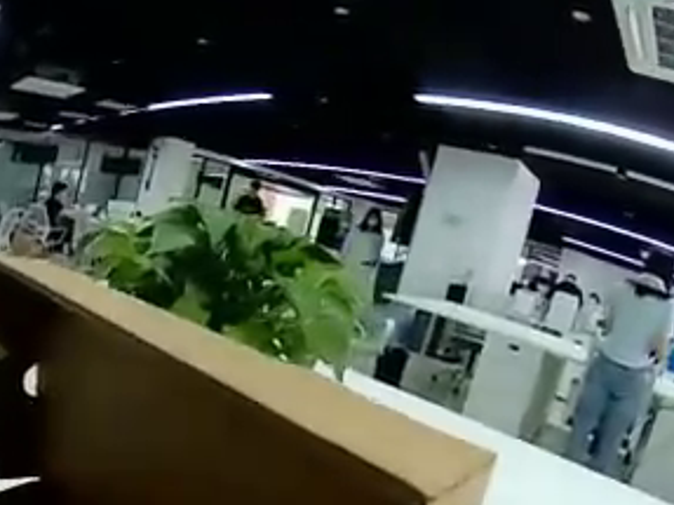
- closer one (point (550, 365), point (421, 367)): point (550, 365)
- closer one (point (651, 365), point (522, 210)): point (651, 365)
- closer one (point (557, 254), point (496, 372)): point (496, 372)
